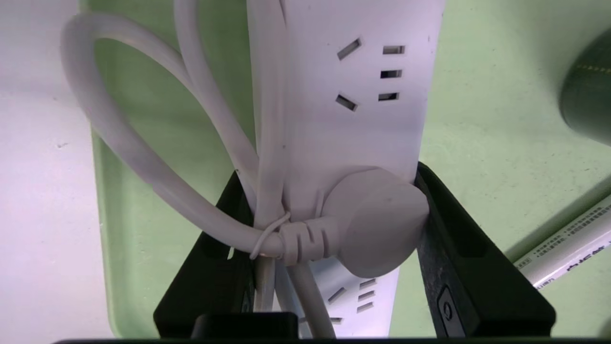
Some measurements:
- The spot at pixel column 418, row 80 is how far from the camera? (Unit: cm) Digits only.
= 9.5
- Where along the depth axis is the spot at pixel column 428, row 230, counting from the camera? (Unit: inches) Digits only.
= 4.0
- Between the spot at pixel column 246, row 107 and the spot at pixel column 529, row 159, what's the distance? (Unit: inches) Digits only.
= 5.1
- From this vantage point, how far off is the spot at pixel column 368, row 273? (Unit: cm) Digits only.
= 10.2
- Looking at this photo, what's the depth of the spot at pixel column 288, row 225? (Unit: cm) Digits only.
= 9.1
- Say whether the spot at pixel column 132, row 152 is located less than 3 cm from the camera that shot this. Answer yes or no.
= No.
